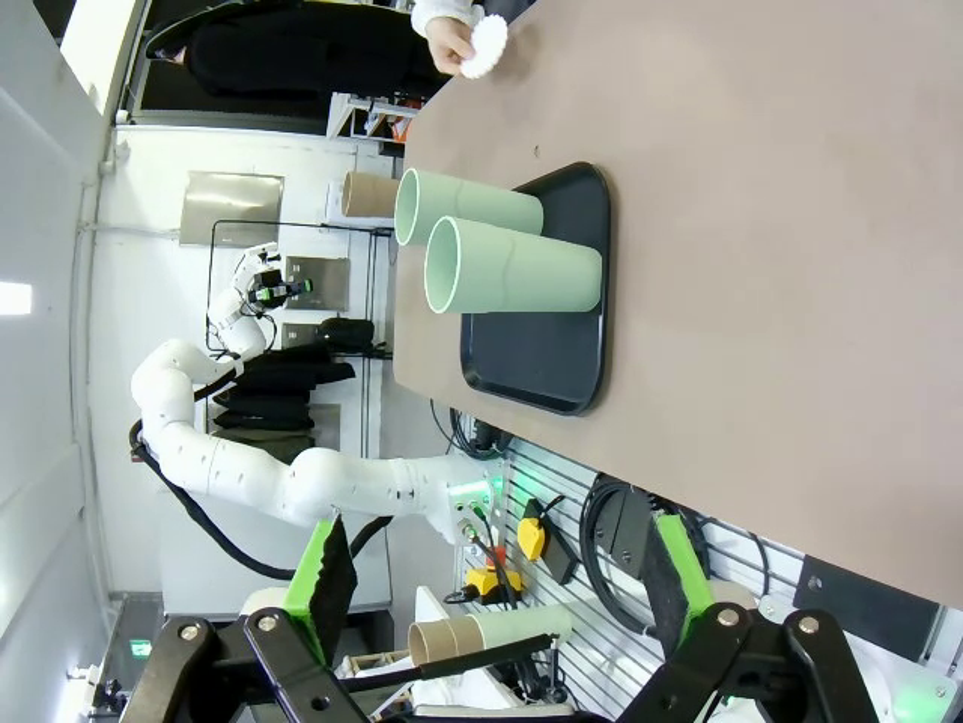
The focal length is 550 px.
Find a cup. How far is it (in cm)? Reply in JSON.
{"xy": [429, 196], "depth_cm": 54.4}
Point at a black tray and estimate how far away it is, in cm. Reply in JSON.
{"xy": [536, 360], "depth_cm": 63.6}
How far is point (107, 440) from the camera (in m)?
3.57
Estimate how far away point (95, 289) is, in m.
3.42
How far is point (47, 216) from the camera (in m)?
2.45
